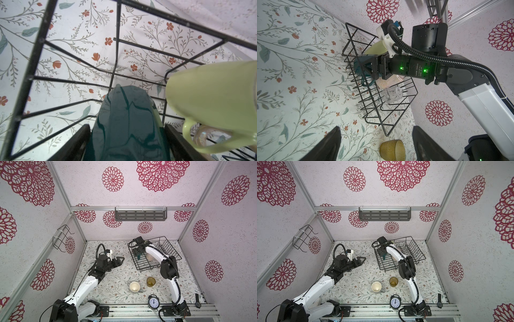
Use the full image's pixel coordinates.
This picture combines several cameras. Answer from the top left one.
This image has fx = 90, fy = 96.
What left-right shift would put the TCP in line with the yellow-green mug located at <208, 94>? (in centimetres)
right 8.8 centimetres
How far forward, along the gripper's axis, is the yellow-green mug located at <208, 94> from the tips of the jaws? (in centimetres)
1.6 centimetres
